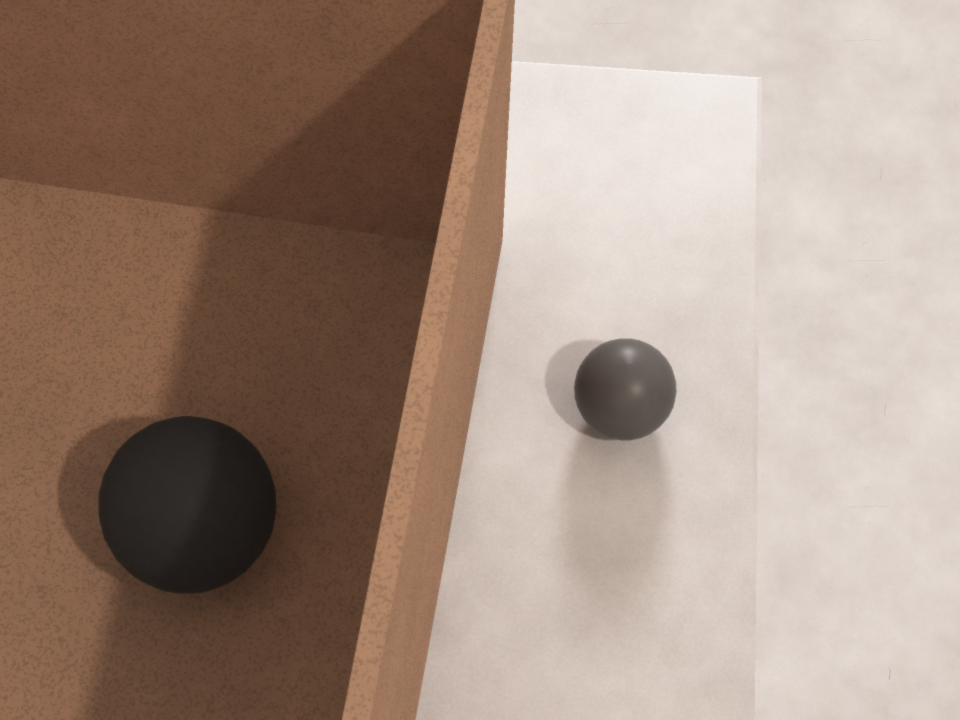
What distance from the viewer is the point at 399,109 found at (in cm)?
71.3

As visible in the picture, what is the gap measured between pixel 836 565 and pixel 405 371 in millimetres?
761

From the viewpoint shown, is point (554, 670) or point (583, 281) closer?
point (554, 670)

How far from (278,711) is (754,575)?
0.537 ft

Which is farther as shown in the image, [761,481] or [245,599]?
[761,481]

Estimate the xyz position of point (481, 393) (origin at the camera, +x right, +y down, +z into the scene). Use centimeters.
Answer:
(0.1, 1.2, 76.4)

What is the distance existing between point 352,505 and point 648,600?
104mm

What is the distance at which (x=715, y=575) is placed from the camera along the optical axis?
2.410 ft

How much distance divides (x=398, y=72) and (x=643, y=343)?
126 millimetres

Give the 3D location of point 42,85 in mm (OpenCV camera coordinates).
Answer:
(-146, -91, 736)

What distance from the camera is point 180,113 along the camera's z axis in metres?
0.737

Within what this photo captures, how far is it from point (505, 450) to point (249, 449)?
0.319 ft

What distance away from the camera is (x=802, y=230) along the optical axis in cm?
158.1

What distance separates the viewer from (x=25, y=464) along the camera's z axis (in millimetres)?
745

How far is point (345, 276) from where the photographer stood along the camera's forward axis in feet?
2.559

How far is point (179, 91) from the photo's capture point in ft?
2.379

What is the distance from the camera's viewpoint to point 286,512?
0.739 m

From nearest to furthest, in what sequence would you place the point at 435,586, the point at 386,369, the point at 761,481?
the point at 435,586 → the point at 386,369 → the point at 761,481

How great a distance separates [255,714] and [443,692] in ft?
0.200

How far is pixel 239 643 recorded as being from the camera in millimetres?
718

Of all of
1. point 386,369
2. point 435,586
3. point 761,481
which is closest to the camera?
point 435,586

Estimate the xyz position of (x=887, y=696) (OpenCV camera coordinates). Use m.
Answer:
(0.263, 0.217, 1.425)
